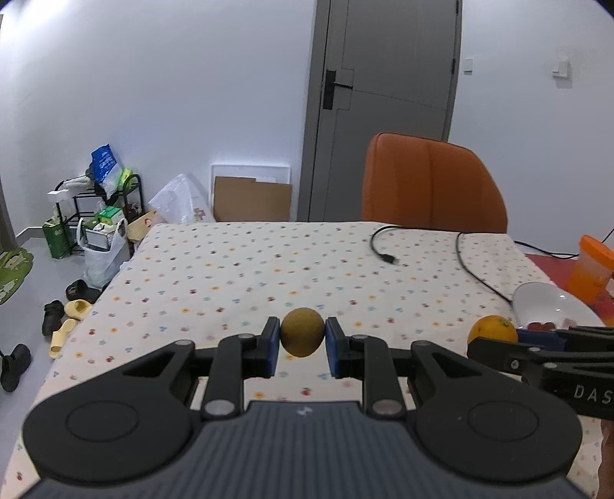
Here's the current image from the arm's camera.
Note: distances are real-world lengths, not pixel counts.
the spot at pixel 215,361 ↔ the spot at pixel 78,362 distance	22.2cm.
distance camera to the white bowl at pixel 537,298	29.2cm.
true distance the spot at pixel 208,43 to the white bowl at pixel 537,298	172.9cm.
viewer distance to the dotted tablecloth at pixel 238,269	34.9cm.
nearer the camera, the orange chair at pixel 432,182 or the spot at pixel 215,361	The spot at pixel 215,361.
real distance the orange chair at pixel 432,182 to the spot at pixel 146,123	156.7cm.
measured distance the brownish-green kiwi at pixel 302,332 to the dotted tablecloth at pixel 238,269	23.0cm.
